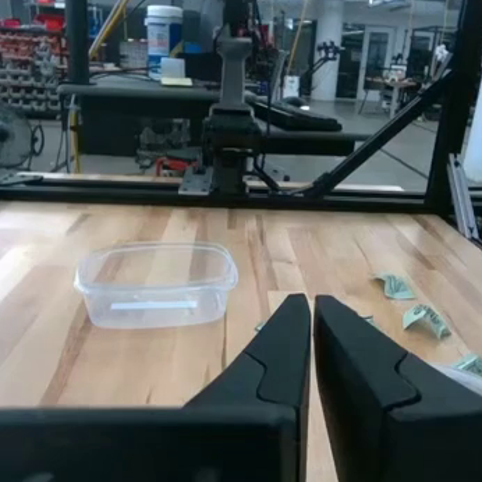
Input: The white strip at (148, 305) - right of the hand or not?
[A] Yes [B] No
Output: B
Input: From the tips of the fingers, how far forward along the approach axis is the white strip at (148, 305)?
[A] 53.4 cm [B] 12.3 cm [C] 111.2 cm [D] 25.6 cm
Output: D
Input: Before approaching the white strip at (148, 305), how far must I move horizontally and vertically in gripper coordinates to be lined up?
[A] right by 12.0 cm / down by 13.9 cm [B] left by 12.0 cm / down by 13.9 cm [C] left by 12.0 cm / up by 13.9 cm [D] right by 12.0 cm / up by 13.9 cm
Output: B
